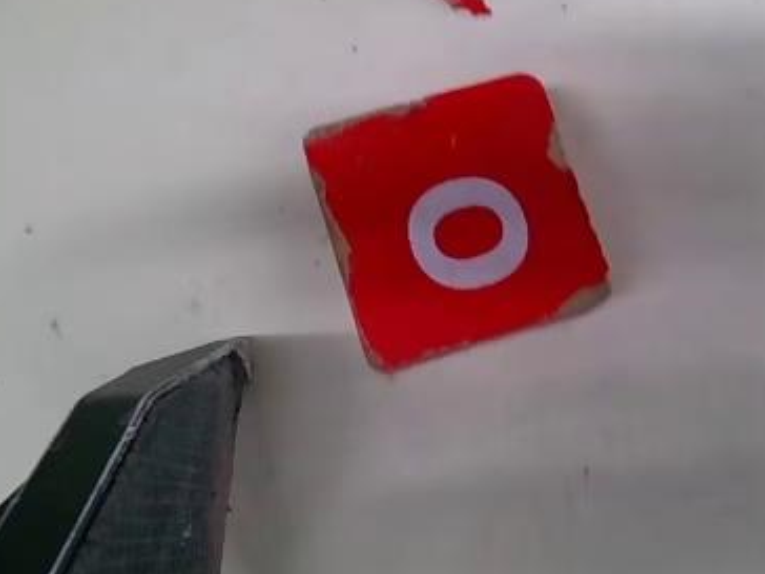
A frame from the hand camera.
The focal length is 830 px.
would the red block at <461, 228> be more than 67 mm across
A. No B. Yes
A
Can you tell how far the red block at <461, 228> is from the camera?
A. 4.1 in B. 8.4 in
A
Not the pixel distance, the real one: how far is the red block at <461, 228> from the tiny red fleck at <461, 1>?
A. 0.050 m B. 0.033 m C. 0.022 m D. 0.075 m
B
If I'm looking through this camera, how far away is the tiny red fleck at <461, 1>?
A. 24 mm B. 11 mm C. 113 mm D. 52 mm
C
